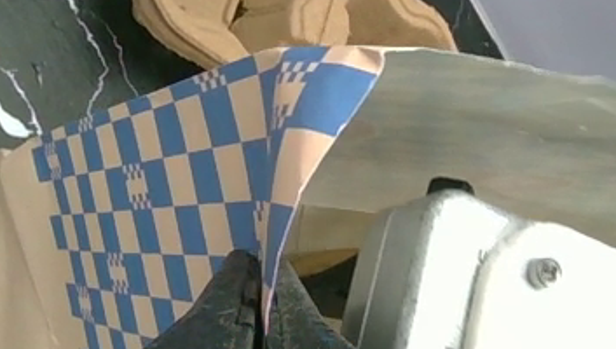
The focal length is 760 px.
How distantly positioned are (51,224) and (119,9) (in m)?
0.180

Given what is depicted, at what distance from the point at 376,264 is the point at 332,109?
29 mm

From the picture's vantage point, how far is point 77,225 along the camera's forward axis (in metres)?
0.232

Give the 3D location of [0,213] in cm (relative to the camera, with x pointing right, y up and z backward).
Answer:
(-12.7, -1.6, -30.6)

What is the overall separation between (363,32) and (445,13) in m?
0.137

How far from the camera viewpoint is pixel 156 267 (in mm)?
189

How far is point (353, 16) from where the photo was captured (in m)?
0.449

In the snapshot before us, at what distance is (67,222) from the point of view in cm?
24.1

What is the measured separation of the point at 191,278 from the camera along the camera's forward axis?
17.3 centimetres

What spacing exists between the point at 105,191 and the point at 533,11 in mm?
489

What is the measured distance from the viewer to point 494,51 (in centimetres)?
60.8

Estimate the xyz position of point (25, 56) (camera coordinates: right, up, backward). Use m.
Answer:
(-0.139, 0.058, -0.364)

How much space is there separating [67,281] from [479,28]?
435mm

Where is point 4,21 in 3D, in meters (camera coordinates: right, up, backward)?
(-0.148, 0.074, -0.359)

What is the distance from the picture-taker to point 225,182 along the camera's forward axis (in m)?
0.158

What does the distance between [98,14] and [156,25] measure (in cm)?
5.1

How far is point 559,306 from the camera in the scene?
12.7 centimetres

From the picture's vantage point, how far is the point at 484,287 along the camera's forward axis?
0.124 metres
